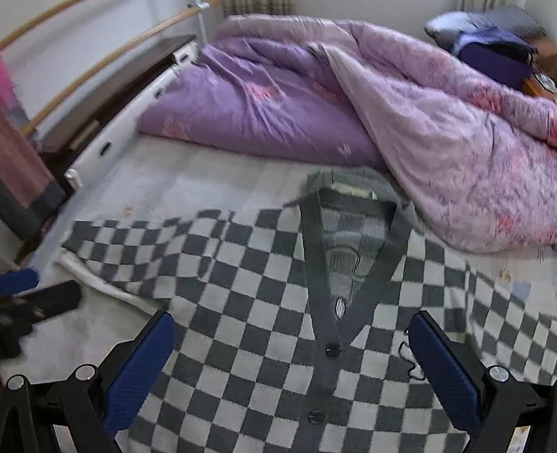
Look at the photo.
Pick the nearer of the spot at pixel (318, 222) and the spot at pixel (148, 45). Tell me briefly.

the spot at pixel (318, 222)

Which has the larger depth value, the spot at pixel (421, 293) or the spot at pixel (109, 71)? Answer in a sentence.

It would be the spot at pixel (109, 71).

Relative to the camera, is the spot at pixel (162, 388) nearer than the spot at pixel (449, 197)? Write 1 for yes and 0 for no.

1

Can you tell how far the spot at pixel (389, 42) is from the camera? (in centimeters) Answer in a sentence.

The camera is 80.6 centimeters from the spot at pixel (389, 42).

